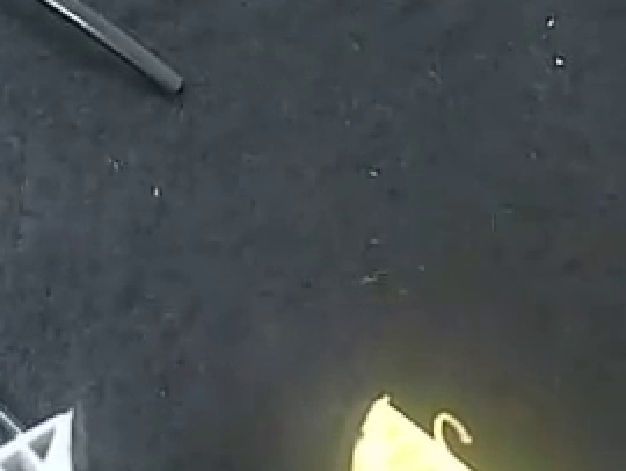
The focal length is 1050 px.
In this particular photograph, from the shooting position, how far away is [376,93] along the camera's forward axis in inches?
8.77

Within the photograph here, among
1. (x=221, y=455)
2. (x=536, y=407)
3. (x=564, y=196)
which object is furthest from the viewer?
(x=564, y=196)

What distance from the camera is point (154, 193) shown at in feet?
0.65

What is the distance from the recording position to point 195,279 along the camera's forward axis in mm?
194

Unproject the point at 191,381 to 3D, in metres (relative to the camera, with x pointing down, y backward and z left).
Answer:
(0.026, -0.185, 0.021)

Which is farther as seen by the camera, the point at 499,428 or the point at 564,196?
the point at 564,196

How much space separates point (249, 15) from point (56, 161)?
0.05m

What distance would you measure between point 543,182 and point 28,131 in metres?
0.10

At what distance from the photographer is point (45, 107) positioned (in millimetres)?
201

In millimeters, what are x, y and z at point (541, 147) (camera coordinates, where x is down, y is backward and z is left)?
(-18, -227, -47)

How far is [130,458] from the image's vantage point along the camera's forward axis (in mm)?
176

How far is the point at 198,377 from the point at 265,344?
1.4 centimetres

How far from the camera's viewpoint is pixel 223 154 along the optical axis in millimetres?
207

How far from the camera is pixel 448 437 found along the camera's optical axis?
19.4 cm

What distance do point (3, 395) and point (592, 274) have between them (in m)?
0.12

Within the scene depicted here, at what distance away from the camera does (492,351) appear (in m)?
0.20

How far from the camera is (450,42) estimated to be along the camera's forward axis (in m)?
0.23

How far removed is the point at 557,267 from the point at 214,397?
0.07m

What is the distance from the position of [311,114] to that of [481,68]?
1.60 inches

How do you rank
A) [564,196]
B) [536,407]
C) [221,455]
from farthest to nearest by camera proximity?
[564,196]
[536,407]
[221,455]

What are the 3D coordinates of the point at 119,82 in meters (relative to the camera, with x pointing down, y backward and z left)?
(-0.030, -0.208, 0.038)

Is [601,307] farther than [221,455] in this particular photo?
Yes
